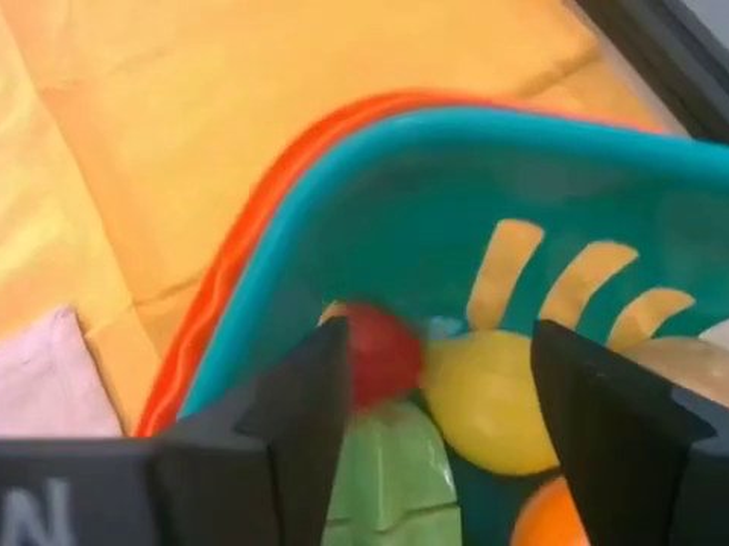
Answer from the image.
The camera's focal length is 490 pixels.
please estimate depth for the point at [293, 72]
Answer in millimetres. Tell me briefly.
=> Estimated at 226 mm.
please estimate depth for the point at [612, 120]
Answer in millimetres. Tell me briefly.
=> Estimated at 203 mm.
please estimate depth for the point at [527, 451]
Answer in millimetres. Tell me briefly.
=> Estimated at 147 mm.
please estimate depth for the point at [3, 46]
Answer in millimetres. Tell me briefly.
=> Estimated at 248 mm.
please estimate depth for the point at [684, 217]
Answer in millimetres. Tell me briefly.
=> Estimated at 112 mm.
